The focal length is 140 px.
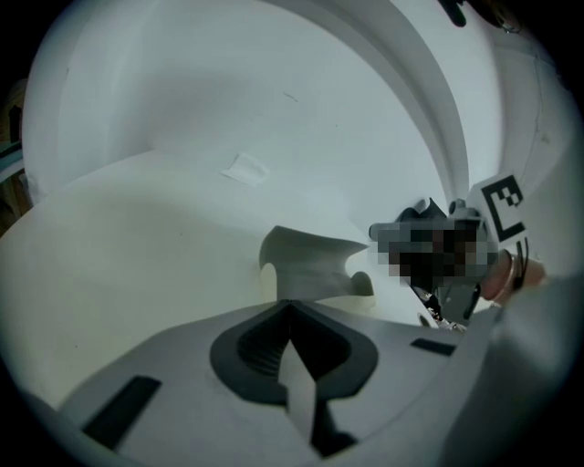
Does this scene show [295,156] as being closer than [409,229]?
No

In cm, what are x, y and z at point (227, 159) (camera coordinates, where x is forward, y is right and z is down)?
(37.2, -19.8, -22.9)

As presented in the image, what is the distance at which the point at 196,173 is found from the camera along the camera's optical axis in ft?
0.922

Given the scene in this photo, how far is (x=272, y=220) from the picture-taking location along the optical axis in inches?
10.72

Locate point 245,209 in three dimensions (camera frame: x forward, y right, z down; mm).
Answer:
(257, -91, -47)

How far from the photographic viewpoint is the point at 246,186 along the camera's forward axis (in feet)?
1.152

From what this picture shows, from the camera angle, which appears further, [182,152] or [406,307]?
[182,152]

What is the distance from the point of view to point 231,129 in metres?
0.324

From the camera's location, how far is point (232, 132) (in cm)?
33.0

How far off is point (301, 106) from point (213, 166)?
1.071ft

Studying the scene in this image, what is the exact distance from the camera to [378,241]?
163 millimetres

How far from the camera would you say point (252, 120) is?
0.325 m

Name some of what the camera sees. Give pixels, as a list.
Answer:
- case (305, 265)

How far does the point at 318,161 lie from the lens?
1.471 ft

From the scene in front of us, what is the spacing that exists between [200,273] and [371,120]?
658mm

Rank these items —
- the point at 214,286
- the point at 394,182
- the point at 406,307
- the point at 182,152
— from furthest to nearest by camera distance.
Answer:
the point at 394,182 → the point at 182,152 → the point at 406,307 → the point at 214,286

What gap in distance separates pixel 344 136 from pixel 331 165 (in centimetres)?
11.5

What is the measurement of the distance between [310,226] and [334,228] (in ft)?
0.368
